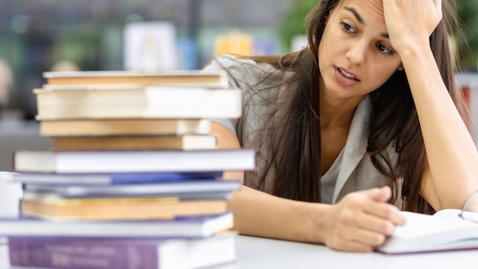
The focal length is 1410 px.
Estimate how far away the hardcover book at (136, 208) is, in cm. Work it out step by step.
Edges: (20, 208), (226, 208)
Physical span ≈ 20.5 cm
Apparent span = 226 - 20 = 206 px
Distance from the camera = focal length · physical span / apparent span = 1410 · 20.5 / 206 = 140.3 cm
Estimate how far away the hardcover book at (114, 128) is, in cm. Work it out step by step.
Edges: (39, 127), (209, 127)
Physical span ≈ 17.1 cm
Apparent span = 209 - 39 = 170 px
Distance from the camera = focal length · physical span / apparent span = 1410 · 17.1 / 170 = 141.8 cm
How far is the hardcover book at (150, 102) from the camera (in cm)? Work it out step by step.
Edges: (37, 102), (241, 102)
Physical span ≈ 20.4 cm
Apparent span = 241 - 37 = 204 px
Distance from the camera = focal length · physical span / apparent span = 1410 · 20.4 / 204 = 141.0 cm
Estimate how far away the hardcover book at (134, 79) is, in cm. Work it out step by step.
Edges: (46, 78), (227, 78)
Physical span ≈ 18.5 cm
Apparent span = 227 - 46 = 181 px
Distance from the camera = focal length · physical span / apparent span = 1410 · 18.5 / 181 = 144.1 cm
